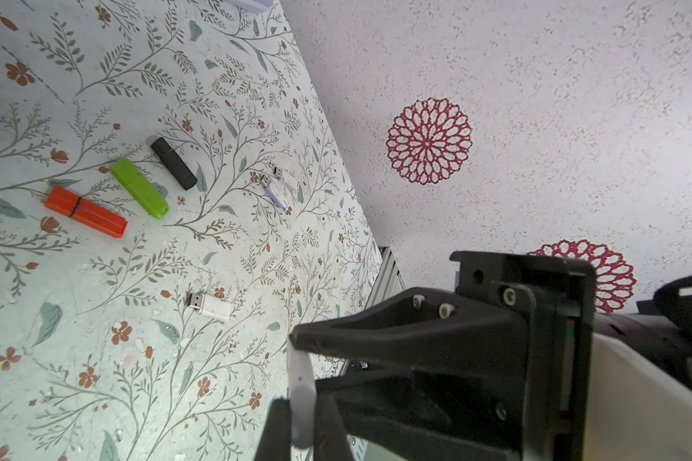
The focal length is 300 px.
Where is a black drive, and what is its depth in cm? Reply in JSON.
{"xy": [173, 162], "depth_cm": 30.1}
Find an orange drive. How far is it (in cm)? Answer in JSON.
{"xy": [87, 212], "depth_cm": 23.6}
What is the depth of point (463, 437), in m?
0.104
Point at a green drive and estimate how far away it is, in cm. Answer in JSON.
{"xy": [139, 189], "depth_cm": 26.9}
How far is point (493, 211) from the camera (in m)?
0.673
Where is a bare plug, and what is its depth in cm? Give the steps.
Position in the image: (211, 306)
Endpoints: (187, 299), (231, 312)
Apparent span = √((231 - 187)² + (312 - 299)²) = 46 px
Physical span ≈ 4.9 cm
Depth = focal length · physical span / apparent span = 300 · 4.9 / 46 = 32.0 cm
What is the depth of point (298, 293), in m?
0.433
